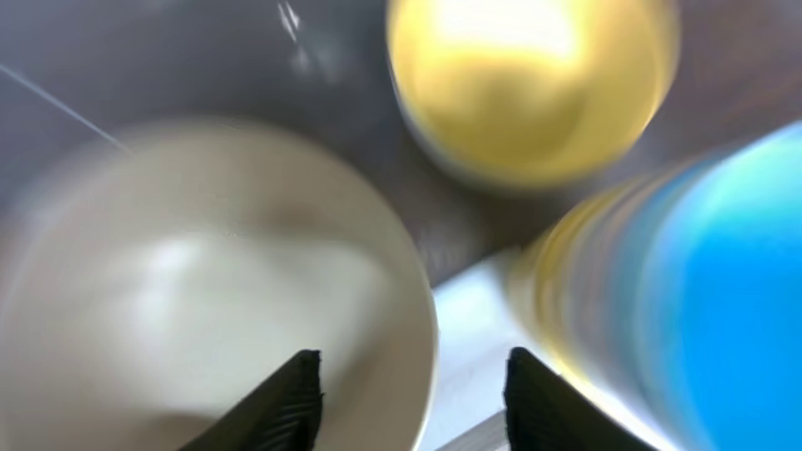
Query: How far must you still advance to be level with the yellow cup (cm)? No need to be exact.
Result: Approximately 17 centimetres.
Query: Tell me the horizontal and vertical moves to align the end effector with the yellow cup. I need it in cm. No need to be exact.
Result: Roughly 7 centimetres right and 5 centimetres up.
